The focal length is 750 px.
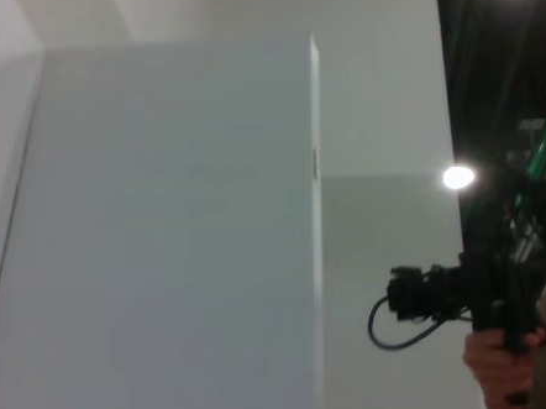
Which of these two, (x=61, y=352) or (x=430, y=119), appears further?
(x=430, y=119)

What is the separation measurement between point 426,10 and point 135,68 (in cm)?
145.6

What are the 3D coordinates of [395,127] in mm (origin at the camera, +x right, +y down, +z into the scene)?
(333, -208, 2042)

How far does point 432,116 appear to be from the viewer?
6.725ft

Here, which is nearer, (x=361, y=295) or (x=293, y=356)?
(x=293, y=356)

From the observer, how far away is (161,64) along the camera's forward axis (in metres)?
1.017

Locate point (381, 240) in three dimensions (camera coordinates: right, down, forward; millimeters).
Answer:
(268, 89, 1864)

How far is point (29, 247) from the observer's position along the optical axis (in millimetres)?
895

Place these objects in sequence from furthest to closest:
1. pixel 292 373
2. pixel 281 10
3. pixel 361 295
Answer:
pixel 281 10
pixel 361 295
pixel 292 373

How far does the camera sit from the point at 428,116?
205.1 centimetres

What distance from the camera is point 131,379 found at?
796 millimetres

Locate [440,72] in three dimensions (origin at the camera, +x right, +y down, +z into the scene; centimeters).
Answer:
(47.4, -37.5, 214.0)

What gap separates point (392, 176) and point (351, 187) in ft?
0.363

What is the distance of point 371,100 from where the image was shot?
2100mm

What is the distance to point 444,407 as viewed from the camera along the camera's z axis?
1.630 meters

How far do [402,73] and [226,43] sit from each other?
1207 millimetres

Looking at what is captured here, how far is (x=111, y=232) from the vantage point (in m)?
0.891

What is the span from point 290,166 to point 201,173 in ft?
0.358

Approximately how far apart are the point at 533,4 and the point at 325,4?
7.265ft

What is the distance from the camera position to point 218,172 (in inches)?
36.07

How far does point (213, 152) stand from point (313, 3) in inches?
59.62

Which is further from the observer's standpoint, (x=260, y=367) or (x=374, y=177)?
(x=374, y=177)

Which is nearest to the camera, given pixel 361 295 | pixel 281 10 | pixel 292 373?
pixel 292 373
